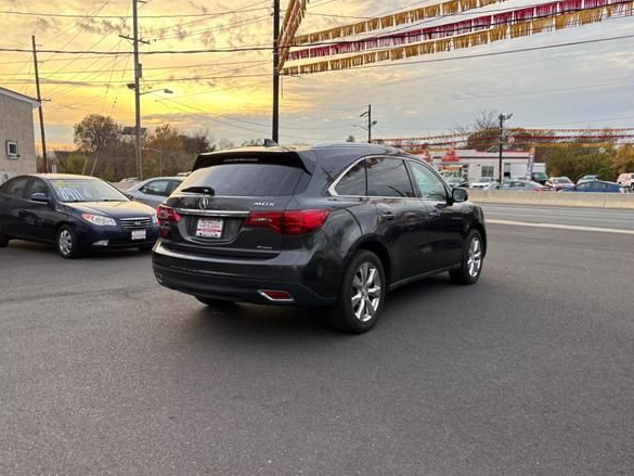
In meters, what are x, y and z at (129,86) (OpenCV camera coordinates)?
(-11.27, -9.12, 32.80)

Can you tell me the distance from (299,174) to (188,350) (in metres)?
1.77

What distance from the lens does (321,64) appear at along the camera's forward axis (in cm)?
2081

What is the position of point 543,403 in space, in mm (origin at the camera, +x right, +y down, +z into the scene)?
(1472, 1077, 3535)

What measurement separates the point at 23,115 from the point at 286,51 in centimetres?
1273

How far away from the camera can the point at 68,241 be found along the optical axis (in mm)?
9043

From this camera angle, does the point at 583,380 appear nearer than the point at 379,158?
Yes

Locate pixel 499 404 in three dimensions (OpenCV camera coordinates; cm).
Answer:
(118, 108, 352)

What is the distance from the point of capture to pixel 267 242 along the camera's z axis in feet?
14.7

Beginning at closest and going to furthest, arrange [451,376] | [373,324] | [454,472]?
[454,472] → [451,376] → [373,324]

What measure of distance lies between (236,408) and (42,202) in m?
7.60

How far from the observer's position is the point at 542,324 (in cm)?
532

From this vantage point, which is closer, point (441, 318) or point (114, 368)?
point (114, 368)

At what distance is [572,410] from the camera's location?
344 cm

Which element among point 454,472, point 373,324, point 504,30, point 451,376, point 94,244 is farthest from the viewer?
point 504,30

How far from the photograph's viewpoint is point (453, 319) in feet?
18.0

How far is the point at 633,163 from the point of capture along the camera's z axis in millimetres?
71549

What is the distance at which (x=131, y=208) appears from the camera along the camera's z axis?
955 cm

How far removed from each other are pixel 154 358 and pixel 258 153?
6.61ft

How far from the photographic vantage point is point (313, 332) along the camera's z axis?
503 centimetres

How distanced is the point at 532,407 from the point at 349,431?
4.05ft

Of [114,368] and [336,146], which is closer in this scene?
[114,368]

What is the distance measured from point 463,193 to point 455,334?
7.72ft
